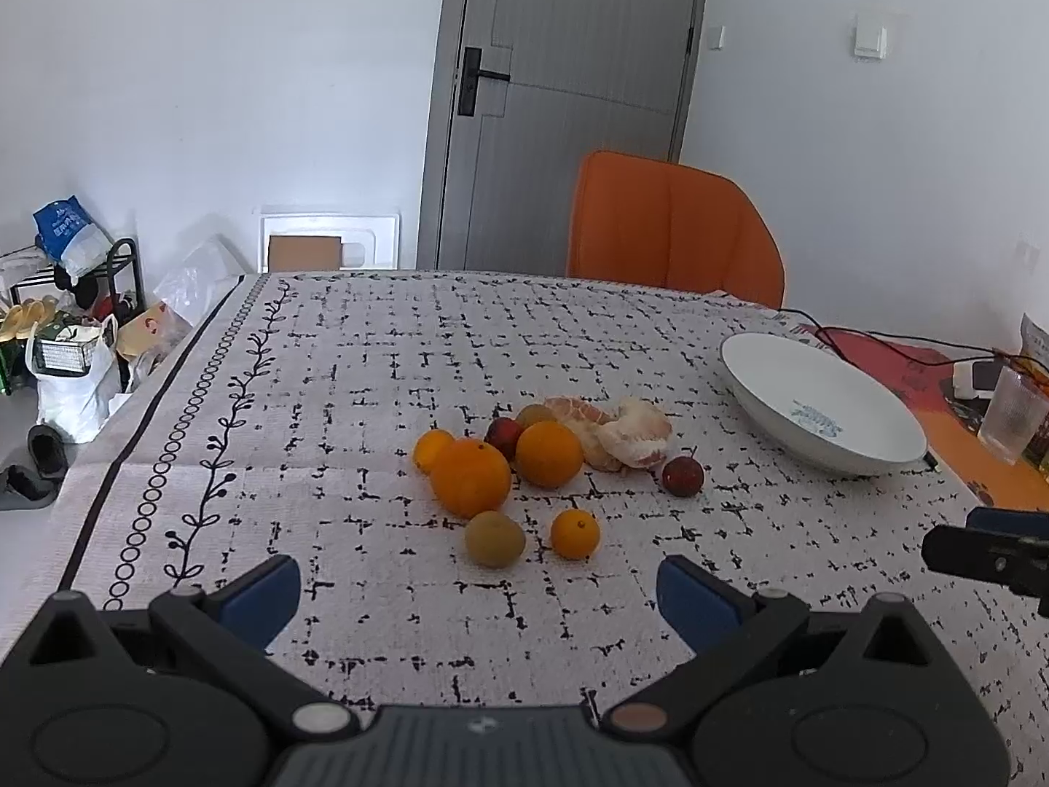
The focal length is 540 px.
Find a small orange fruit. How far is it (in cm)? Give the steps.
Pixel: (573, 531)
Edge pixels: (575, 509), (575, 560)
Apparent size = 560 − 509 = 51 px
Actual size ≈ 2.5 cm
Depth = focal length × actual size ÷ apparent size = 540 × 2.5 ÷ 51 = 26.5 cm
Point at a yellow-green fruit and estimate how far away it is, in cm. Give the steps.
Pixel: (496, 541)
Edge pixels: (465, 539), (524, 539)
Apparent size = 524 − 465 = 59 px
Actual size ≈ 2.8 cm
Depth = focal length × actual size ÷ apparent size = 540 × 2.8 ÷ 59 = 25.6 cm
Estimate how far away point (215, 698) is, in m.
0.058
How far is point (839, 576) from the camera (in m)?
0.262
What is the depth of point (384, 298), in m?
0.514
